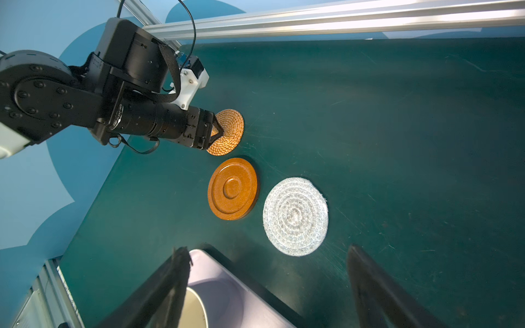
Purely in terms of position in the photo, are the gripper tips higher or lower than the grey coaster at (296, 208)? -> Lower
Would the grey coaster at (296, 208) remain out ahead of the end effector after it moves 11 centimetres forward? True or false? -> True
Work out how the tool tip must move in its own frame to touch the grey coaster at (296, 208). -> Right by 5.4 centimetres, down by 11.8 centimetres and forward by 15.9 centimetres
